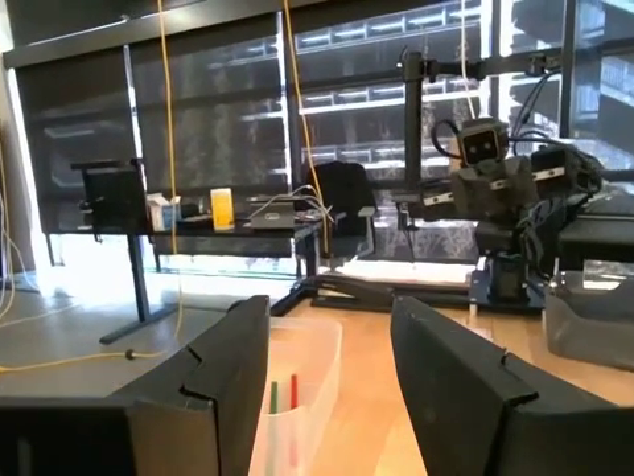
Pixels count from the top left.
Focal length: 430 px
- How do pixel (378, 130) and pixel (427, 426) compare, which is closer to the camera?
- pixel (427, 426)
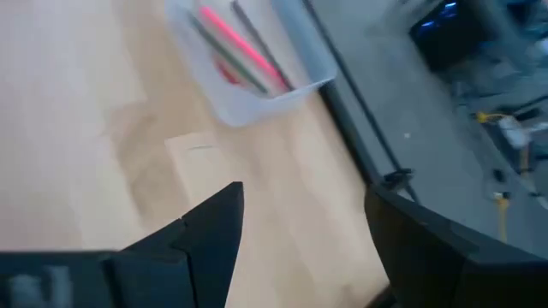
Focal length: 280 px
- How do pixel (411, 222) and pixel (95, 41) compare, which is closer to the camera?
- pixel (411, 222)
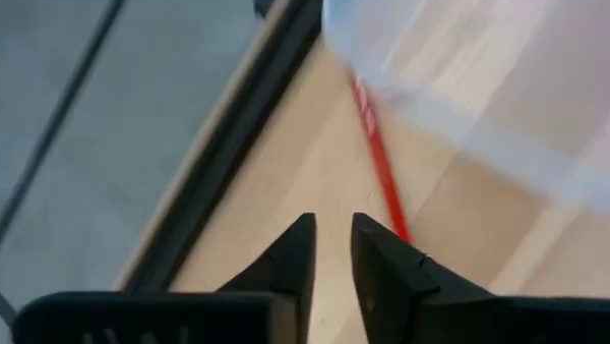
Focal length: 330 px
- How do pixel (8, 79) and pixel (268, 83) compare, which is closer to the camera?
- pixel (268, 83)
